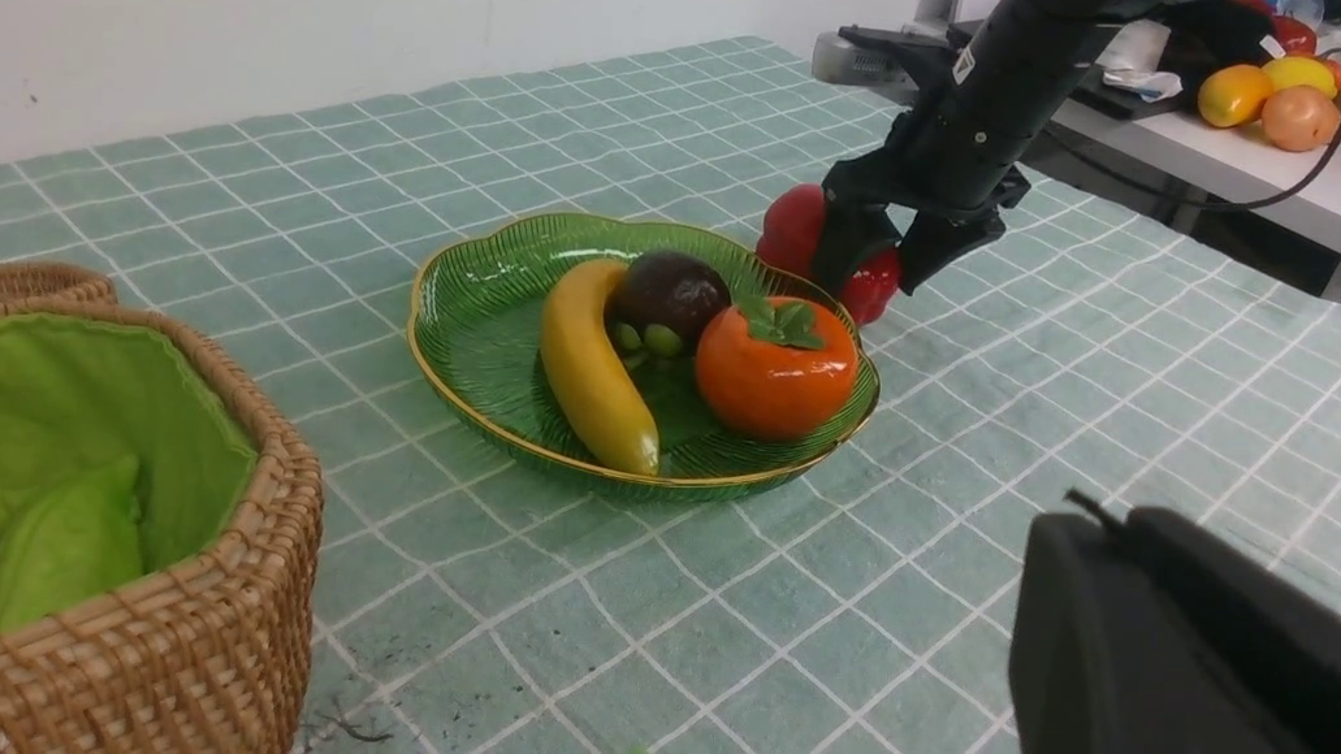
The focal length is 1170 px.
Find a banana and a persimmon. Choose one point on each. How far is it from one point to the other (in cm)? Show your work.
Banana: at (595, 391), depth ≈ 56.4 cm
Persimmon: at (779, 346), depth ≈ 57.4 cm
Difference across the image ≈ 9.2 cm
Depth difference = 57.4 - 56.4 = 1.0 cm
Distance = sqrt(difference across the image^2 + depth difference^2) = sqrt(9.2^2 + 1.0^2) = 9.3 cm
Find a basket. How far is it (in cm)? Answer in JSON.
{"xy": [167, 667], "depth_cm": 30.6}
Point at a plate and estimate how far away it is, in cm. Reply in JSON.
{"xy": [484, 281], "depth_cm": 65.4}
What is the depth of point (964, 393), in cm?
67.2
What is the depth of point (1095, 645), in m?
0.09
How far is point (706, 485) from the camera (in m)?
0.52
